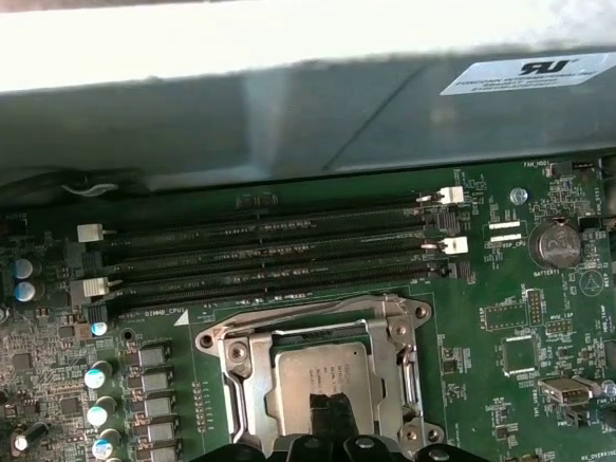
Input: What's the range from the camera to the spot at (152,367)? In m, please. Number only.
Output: 0.169
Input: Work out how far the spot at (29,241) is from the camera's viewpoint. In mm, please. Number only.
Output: 168
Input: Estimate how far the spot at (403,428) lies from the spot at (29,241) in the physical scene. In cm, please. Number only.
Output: 17.5
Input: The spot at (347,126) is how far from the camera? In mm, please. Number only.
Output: 101
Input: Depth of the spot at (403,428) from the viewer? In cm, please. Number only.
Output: 17.8
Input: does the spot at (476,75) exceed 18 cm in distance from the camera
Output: No
